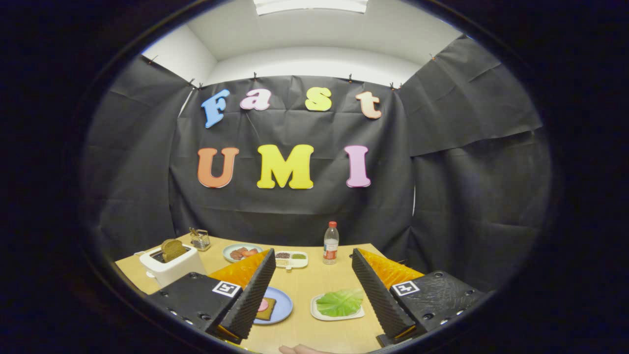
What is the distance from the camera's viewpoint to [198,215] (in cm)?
83.9

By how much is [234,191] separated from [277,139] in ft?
1.556

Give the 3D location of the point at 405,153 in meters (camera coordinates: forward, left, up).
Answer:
(1.009, -0.627, 0.225)

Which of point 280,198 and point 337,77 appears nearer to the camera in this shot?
point 280,198

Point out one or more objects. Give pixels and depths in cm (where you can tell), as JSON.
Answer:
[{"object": "small wire holder", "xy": [199, 239]}, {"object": "clear plastic bottle", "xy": [331, 243]}, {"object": "small divided dish", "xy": [291, 259], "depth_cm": 63.4}]

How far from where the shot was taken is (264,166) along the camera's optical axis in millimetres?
966

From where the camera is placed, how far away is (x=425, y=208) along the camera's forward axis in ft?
2.775

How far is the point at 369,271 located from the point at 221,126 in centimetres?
125.4

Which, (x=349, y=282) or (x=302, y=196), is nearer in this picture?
(x=349, y=282)

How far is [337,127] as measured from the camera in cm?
103.5

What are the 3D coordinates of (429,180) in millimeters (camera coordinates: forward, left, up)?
(845, -714, 1)

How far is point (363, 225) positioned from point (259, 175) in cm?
79.2

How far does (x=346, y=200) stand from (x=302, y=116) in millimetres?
720

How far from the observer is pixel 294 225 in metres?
0.956

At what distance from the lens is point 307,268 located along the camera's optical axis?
58.7 cm

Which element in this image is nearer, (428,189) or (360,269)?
(360,269)

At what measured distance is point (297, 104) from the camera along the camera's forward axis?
3.318ft
